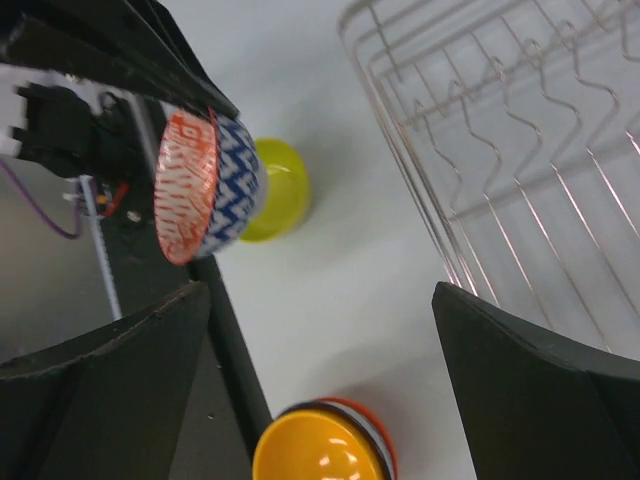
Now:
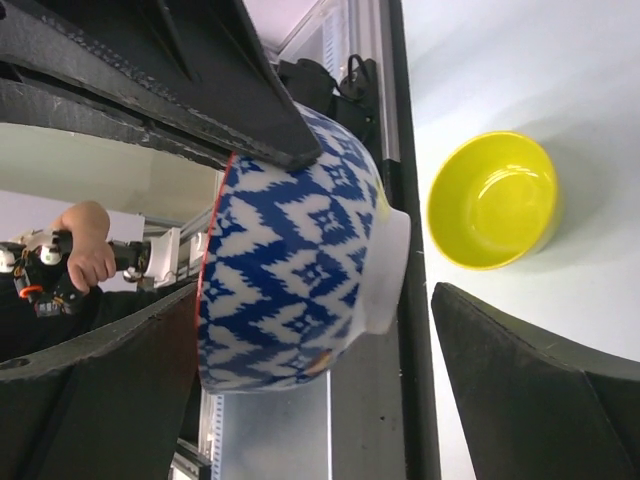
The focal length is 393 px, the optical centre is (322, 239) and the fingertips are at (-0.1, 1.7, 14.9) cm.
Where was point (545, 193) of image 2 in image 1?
[298, 186]
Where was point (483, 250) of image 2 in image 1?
[255, 227]
